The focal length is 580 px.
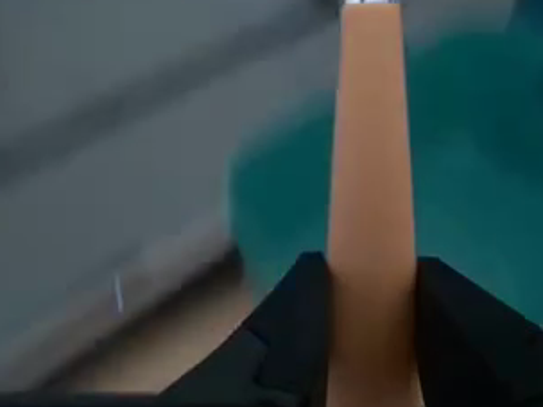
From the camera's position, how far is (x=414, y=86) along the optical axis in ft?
1.348

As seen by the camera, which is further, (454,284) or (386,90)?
(386,90)

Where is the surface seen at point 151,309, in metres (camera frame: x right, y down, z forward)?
(-0.076, 0.068, 0.385)

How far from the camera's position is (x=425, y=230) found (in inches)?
17.13

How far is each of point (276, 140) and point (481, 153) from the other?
0.738 ft

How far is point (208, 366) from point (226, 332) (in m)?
0.332

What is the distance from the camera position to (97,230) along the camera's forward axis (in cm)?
147.1

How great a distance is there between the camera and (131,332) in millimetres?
377

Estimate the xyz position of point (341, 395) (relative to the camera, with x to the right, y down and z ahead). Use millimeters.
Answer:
(11, 30, 90)

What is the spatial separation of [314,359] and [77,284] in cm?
139.0

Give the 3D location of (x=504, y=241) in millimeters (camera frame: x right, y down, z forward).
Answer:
(179, 29, 429)

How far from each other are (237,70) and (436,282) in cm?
182.7

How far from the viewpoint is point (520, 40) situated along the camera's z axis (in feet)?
1.333

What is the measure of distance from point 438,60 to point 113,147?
4.434 feet

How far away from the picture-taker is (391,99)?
0.357 ft

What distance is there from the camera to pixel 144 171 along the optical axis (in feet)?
5.222

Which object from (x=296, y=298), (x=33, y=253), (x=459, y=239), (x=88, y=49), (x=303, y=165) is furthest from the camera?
(x=88, y=49)

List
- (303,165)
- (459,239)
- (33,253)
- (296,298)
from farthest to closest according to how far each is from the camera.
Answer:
(33,253), (459,239), (303,165), (296,298)

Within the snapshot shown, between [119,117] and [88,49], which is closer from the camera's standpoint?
[119,117]

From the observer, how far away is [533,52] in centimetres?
40.6

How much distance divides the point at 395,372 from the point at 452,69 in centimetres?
37.6

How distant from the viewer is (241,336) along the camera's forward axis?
0.074m

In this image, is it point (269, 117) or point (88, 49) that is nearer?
point (269, 117)
